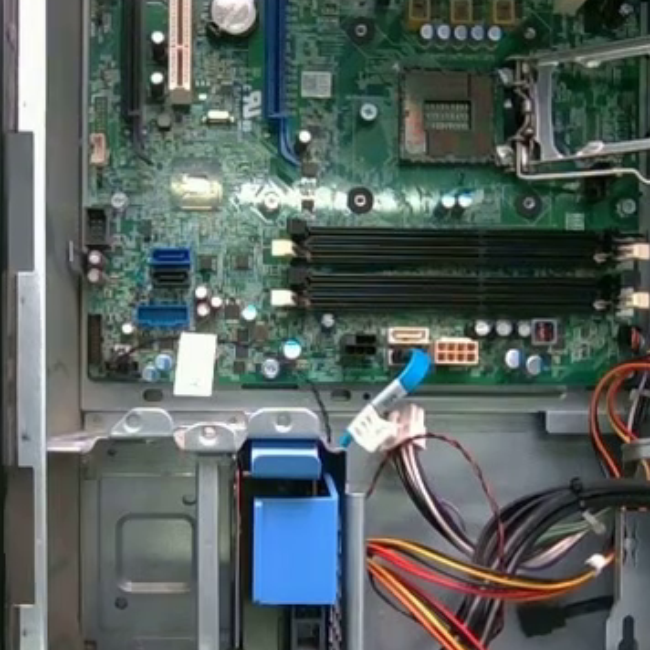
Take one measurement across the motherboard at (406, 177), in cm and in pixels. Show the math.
Actual span ~ 24.1 cm
Edge pixels: (86, 177), (636, 177)
Span in pixels = 636 - 86 = 550 px
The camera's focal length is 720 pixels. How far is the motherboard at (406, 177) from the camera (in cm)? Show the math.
Depth = focal length * actual span / span in pixels = 720 * 24.1 / 550 = 31.5 cm
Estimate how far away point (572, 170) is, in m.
0.314
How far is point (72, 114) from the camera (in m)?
0.299
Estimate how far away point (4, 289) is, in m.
0.160
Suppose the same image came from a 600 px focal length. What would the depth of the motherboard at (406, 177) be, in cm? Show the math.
Depth = focal length * actual span / span in pixels = 600 * 24.1 / 550 = 26.3 cm
